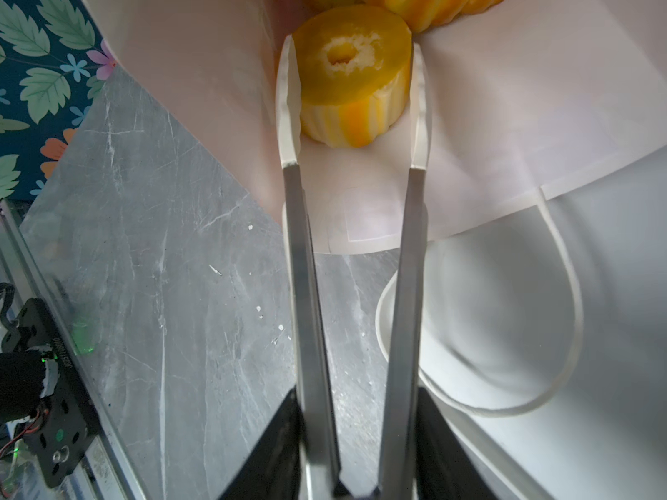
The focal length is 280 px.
[request] Could you check which is nearer to the camera, the surface at (407, 41) or the surface at (36, 292)?
[reply] The surface at (407, 41)
[request] How far is the surface at (126, 426) from where the picture was taken? Roughly is fine.
[reply] 288 mm
[request] I need the depth offset of the surface at (50, 340) relative to the surface at (251, 280), please. Roughly is fine.
[reply] 91 mm
[request] Is distance camera to the surface at (413, 64) smaller than 70 mm?
[reply] No
[request] Camera distance of the surface at (75, 477)? Roughly is fine.
[reply] 302 mm
[request] Find the real distance, not the image one, between the surface at (407, 41) and the surface at (50, 340). Roughly is fine.
[reply] 455 mm
[request] I'd like to know the distance between the surface at (36, 292) and the surface at (126, 426). Roughly is fine.
[reply] 236 mm
[request] what is distance between the surface at (75, 477) and the surface at (413, 64)
Roughly is fine.
[reply] 450 mm
